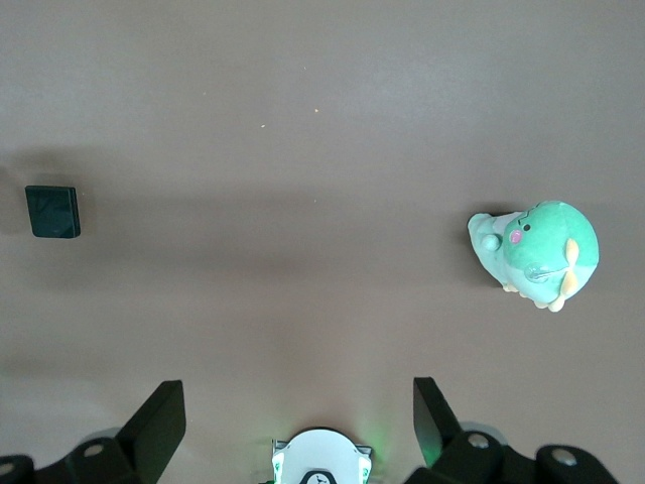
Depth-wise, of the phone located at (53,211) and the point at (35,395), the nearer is the phone located at (53,211).
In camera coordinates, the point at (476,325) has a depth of 0.663 m.
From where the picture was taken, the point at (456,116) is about 0.573 m away.
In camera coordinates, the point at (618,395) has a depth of 0.688 m.
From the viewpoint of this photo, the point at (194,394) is 0.729 m away.
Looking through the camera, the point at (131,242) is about 0.652 m away.
